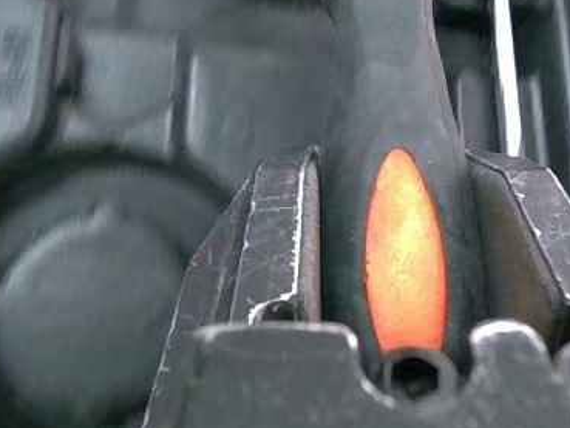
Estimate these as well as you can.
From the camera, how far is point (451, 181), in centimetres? about 8.3 cm
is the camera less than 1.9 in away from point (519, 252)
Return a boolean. false
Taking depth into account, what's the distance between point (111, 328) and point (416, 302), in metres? about 0.054 m
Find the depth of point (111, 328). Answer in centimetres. about 10.7 cm
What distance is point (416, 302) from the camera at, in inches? about 3.1 in
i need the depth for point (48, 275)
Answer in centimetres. about 10.6 cm
